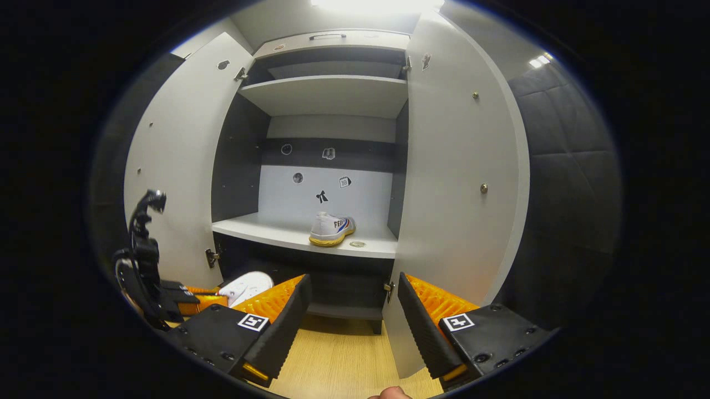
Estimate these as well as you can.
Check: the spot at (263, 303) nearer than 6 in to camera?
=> Yes.
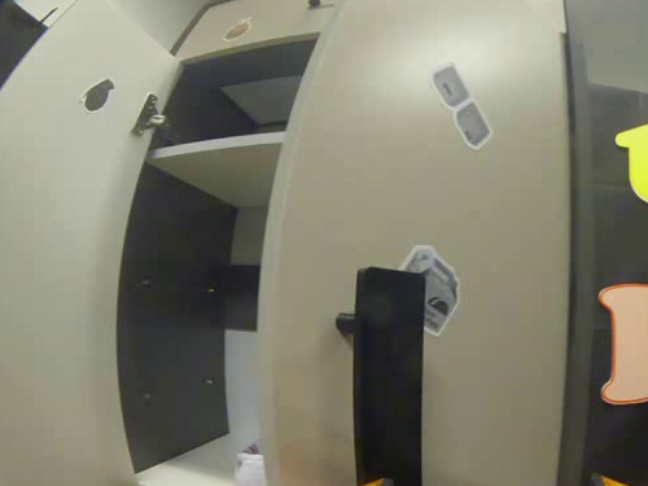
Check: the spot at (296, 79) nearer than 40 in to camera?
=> Yes.
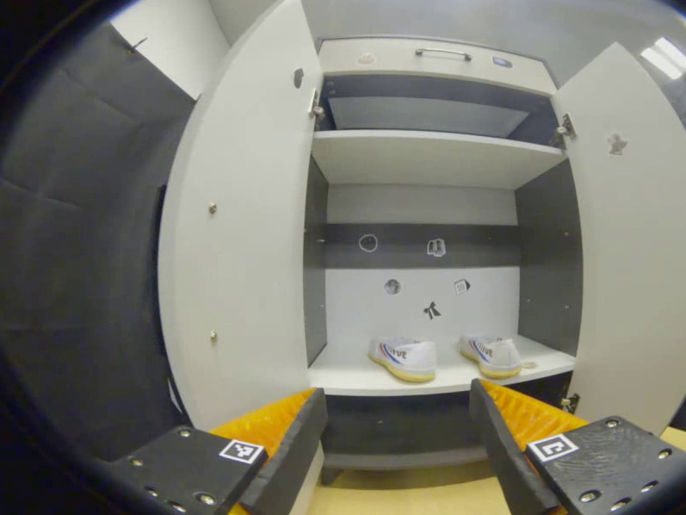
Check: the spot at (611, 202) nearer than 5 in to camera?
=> No.
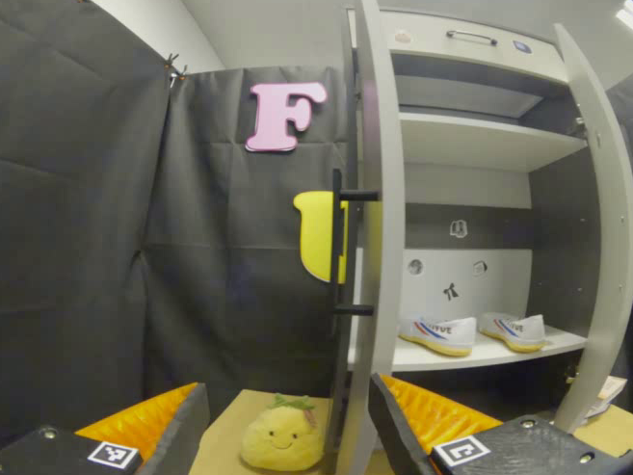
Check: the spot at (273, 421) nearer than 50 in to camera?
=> Yes.
